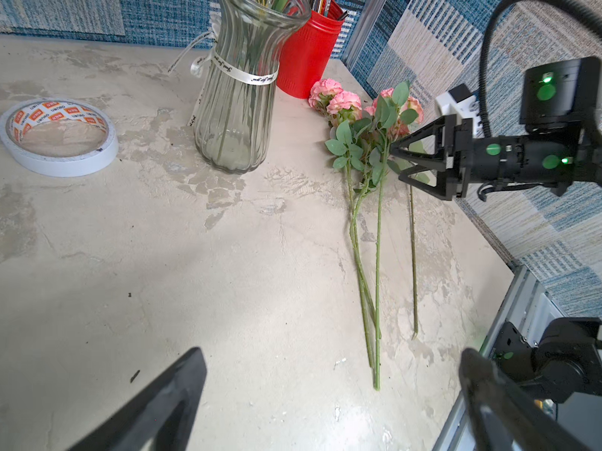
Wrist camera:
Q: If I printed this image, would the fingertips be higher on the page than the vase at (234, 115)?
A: no
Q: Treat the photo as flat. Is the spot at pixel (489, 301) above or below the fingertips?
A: above
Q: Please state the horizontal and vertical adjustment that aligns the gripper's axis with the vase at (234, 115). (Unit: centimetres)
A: left: 12.0 centimetres, then up: 5.5 centimetres
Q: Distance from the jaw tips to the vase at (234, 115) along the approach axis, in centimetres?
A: about 26.2 centimetres
